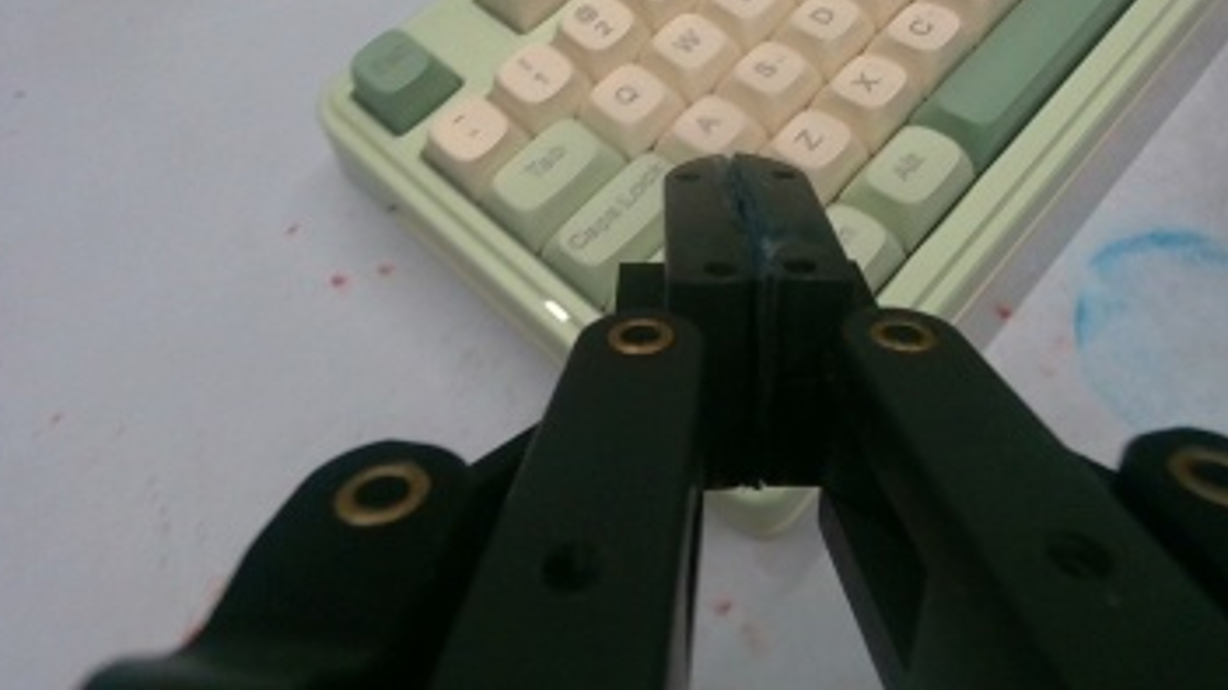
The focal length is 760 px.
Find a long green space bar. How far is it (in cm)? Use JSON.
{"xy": [981, 106], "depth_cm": 15.0}
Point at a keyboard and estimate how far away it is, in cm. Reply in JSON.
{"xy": [893, 15], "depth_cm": 17.0}
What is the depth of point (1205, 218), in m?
0.163
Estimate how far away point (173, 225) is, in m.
0.203
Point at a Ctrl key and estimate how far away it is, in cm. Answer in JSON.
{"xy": [404, 78], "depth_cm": 16.4}
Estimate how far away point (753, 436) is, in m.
0.089
